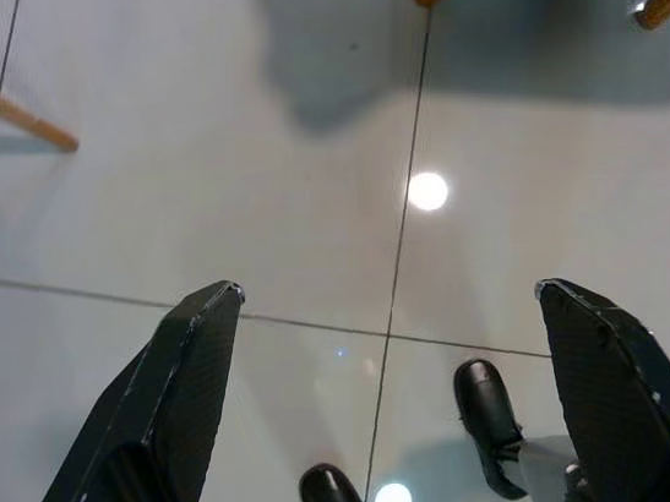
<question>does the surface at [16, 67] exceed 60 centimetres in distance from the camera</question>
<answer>yes</answer>
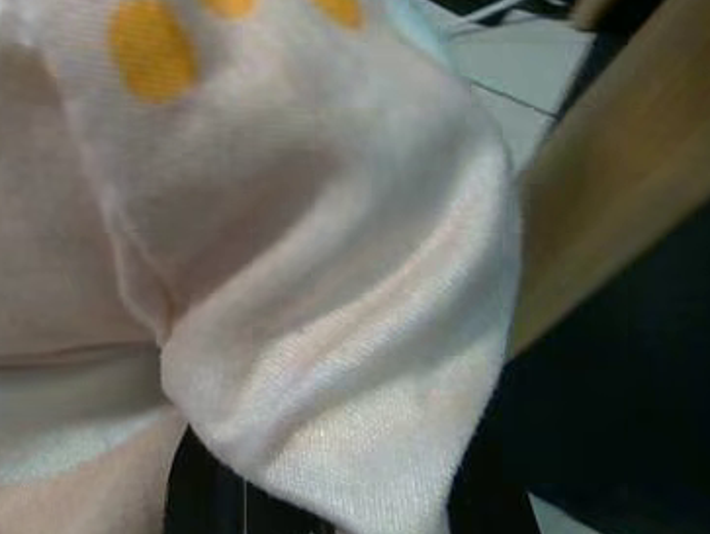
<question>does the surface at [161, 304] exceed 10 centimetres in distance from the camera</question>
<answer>no</answer>
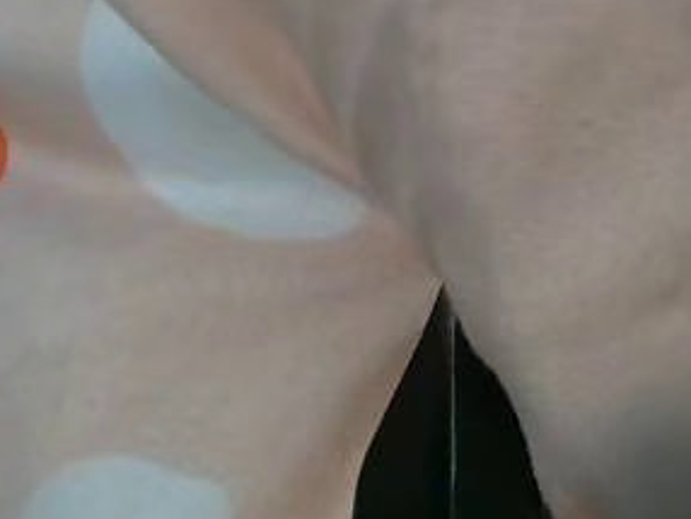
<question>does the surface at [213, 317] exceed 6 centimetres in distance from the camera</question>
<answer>yes</answer>
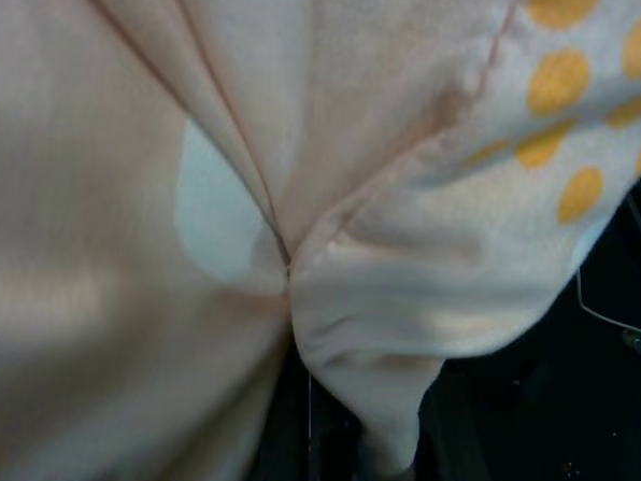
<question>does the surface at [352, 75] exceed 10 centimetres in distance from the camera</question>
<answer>no</answer>
